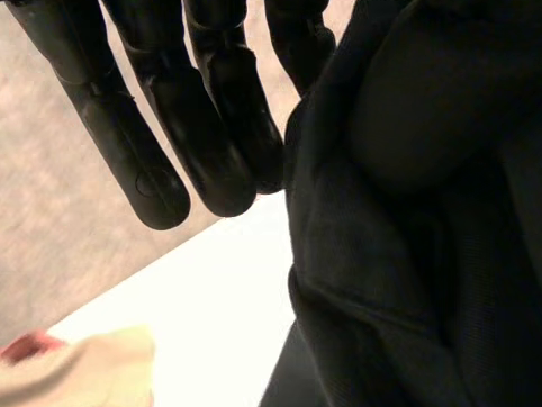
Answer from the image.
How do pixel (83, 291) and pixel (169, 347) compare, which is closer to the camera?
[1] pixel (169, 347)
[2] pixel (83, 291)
[1]

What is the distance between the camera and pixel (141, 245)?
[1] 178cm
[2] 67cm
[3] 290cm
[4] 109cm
[2]

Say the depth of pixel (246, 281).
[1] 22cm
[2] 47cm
[2]

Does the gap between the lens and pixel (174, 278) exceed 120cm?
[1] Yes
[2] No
[2]

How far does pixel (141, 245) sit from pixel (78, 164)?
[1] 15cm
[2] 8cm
[1]

